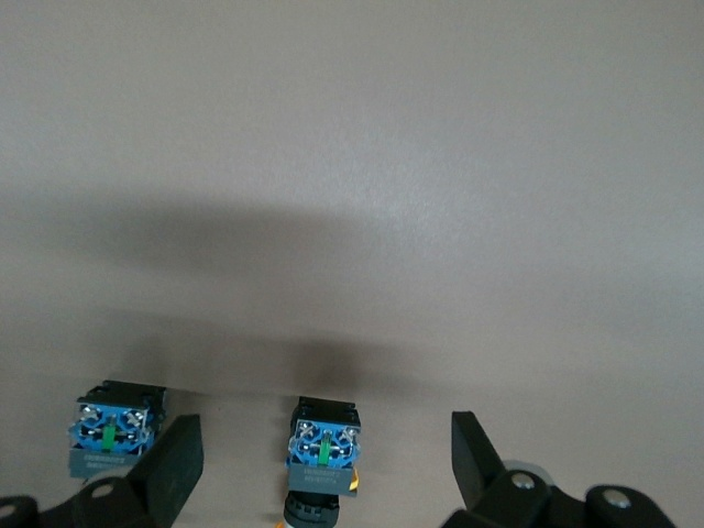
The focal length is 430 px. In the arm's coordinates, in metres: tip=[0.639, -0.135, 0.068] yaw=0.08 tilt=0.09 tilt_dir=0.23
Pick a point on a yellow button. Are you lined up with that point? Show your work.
Yellow button: at (321, 455)
Where the gripper would land: (322, 358)
Offset right in the picture ≈ -0.001 m
Offset up in the picture ≈ -0.042 m
Picture right, in the arm's axes = (cos(yaw), sin(yaw)) = (cos(0.08), sin(0.08)) = (0.997, 0.080)
Picture up, in the arm's axes = (-sin(yaw), cos(yaw)) = (-0.080, 0.997)
Move = offset right × picture right + offset up × picture up = -0.001 × (0.997, 0.080) + (-0.042) × (-0.080, 0.997) = (0.002, -0.042) m
Target = tip + move = (0.639, -0.135) + (0.002, -0.042) = (0.641, -0.177) m
Length of the move = √(0.002² + (-0.042)²) = 0.042 m
Lined up (within 0.02 m)? 0.042 ≥ 0.02, so no
